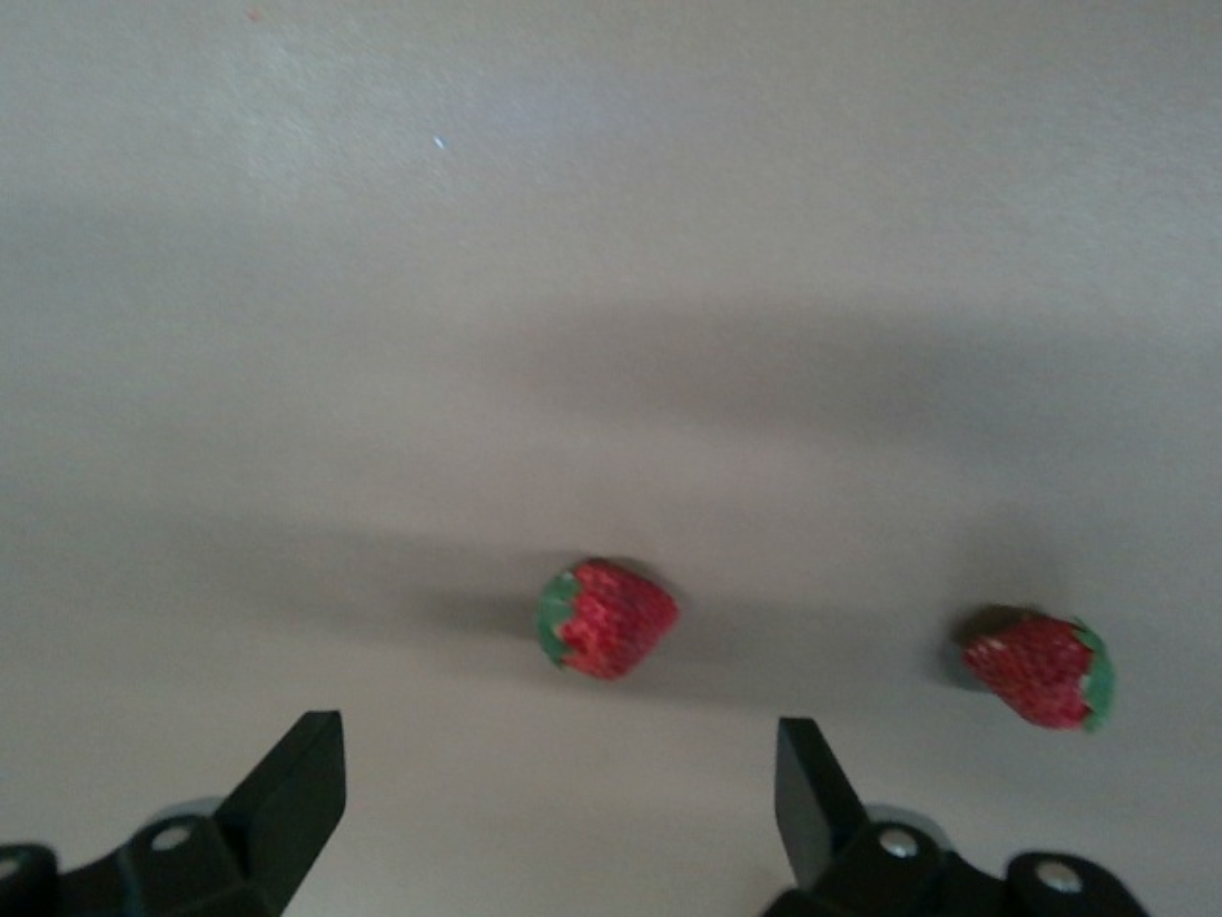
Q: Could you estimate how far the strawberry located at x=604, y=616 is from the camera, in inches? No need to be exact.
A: 8 in.
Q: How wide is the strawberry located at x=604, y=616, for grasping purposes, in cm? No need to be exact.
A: 3 cm.
